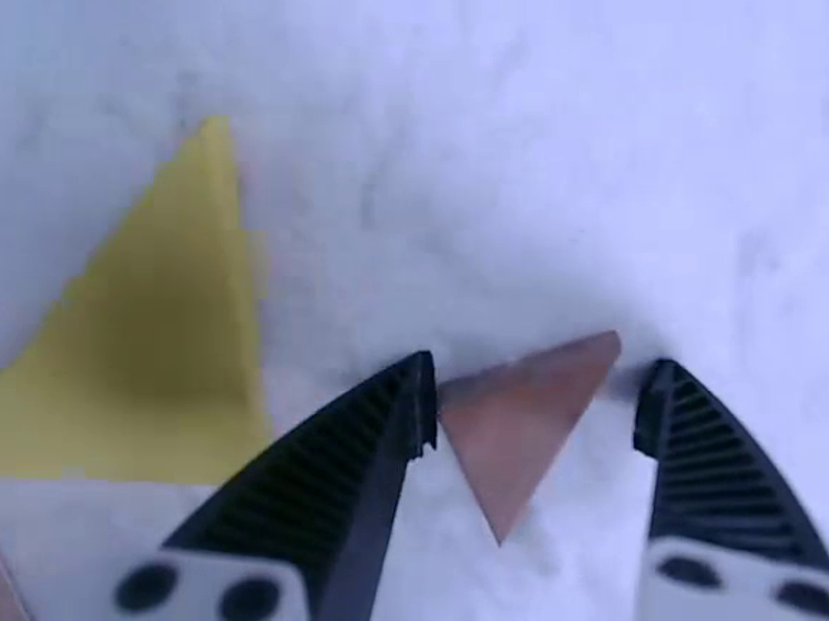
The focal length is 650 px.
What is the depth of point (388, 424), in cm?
10.5
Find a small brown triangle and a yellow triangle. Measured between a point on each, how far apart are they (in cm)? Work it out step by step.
Small brown triangle: at (507, 419), depth ≈ 12.0 cm
Yellow triangle: at (134, 384), depth ≈ 12.2 cm
Difference across the image ≈ 7.0 cm
Depth difference = 12.2 − 12.0 = 0.2 cm
Total distance = √(difference across the image² + depth difference²) = √(7.0² + 0.2²) = 7.0 cm
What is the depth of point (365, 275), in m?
0.115
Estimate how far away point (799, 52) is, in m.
0.096
